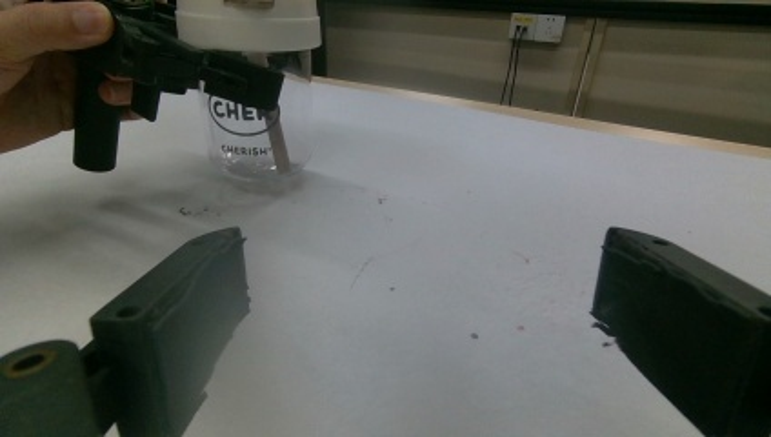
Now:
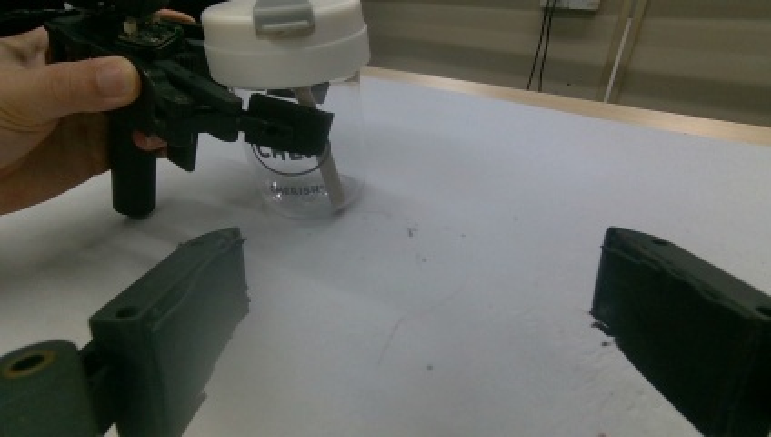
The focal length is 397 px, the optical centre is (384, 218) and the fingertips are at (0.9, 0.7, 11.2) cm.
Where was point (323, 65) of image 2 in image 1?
[279, 36]
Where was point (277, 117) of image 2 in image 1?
[234, 71]
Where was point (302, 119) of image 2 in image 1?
[257, 74]
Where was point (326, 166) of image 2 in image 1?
[274, 131]
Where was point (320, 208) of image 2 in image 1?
[268, 173]
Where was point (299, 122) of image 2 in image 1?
[253, 77]
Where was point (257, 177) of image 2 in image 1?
[211, 141]
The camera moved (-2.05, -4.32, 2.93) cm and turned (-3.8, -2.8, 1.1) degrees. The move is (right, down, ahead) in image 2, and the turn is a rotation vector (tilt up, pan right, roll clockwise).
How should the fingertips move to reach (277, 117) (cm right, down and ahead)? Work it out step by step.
Match in image 1: (234, 71)
Lens distortion: small
Without the rotation = (234, 71) rotated by (3.8, 2.8, -1.1) degrees = (249, 46)
Shift in y = 46 − 117 = -71 px
Pixels from centre = 46 − 218 = -172 px
Depth = (focal length × move down − pixels from centre × move ahead) / shift = (397 × (-4.32) − (-172) × 2.93) / (-71) = (-1715.04 − (-503.96)) / (-71) = -1211.08 / (-71) = 17.1 cm
Right of the camera = (x − centre x) × depth / focal length = (277 − 384) × 17.1 / 397 = -4.6 cm
Down from the camera = (y − centre y) × depth / focal length = (117 − 218) × 17.1 / 397 = -4.4 cm
From the fingertips = (right, down, depth) − fingertips = (-4.6, -4.4, 17.1) − (0.9, 0.7, 11.2) = (-5.5, -5.1, 5.9) cm
Between the fingers? no
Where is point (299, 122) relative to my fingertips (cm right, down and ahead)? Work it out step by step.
Match in image 1: (253, 77)
Lens distortion: small
Without the rotation = (253, 77) rotated by (3.8, 2.8, -1.1) degrees = (268, 51)
Shift in y = 51 − 122 = -71 px
Pixels from centre = 51 − 218 = -167 px
Depth = (focal length × move down − pixels from centre × move ahead) / shift = (397 × (-4.32) − (-167) × 2.93) / (-71) = (-1715.04 − (-489.31)) / (-71) = -1225.73 / (-71) = 17.3 cm
Right of the camera = (x − centre x) × depth / focal length = (299 − 384) × 17.3 / 397 = -3.7 cm
Down from the camera = (y − centre y) × depth / focal length = (122 − 218) × 17.3 / 397 = -4.2 cm
From the fingertips = (right, down, depth) − fingertips = (-3.7, -4.2, 17.3) − (0.9, 0.7, 11.2) = (-4.6, -4.9, 6.1) cm
Between the fingers? no
